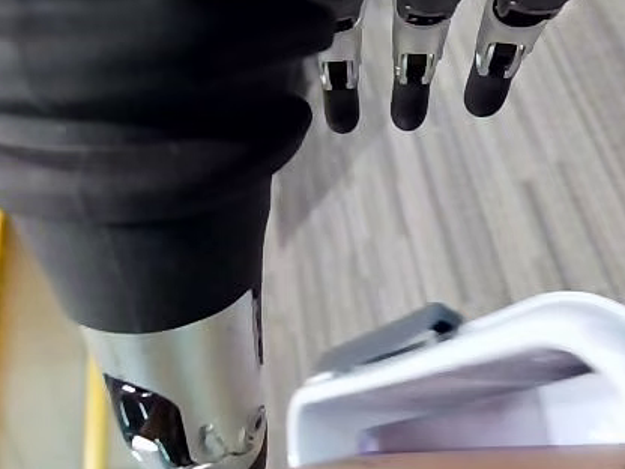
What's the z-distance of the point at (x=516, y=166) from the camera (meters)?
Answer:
approximately 0.788 meters
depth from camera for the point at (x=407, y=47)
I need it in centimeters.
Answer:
approximately 14.6 centimeters
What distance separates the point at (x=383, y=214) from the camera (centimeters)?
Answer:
approximately 111.2 centimeters
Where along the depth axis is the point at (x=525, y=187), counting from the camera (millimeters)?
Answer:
approximately 772 millimeters
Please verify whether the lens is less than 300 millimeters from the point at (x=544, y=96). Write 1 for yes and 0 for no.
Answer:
0
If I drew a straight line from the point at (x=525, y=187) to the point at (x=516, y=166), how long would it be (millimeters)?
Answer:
approximately 43 millimeters
